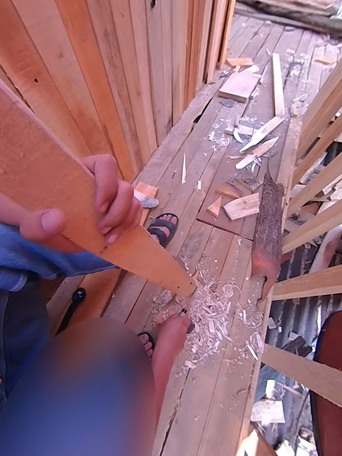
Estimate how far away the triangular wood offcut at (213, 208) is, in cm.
75.5
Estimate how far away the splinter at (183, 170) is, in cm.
87.5
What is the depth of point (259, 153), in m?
0.895
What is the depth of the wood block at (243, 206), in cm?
74.4
